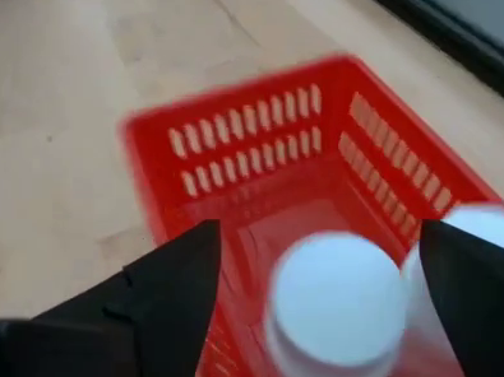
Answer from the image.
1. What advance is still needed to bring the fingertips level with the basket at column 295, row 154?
107 mm
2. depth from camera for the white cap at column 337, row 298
110 mm
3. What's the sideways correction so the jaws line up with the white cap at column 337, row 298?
5 mm right
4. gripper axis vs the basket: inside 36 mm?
Yes
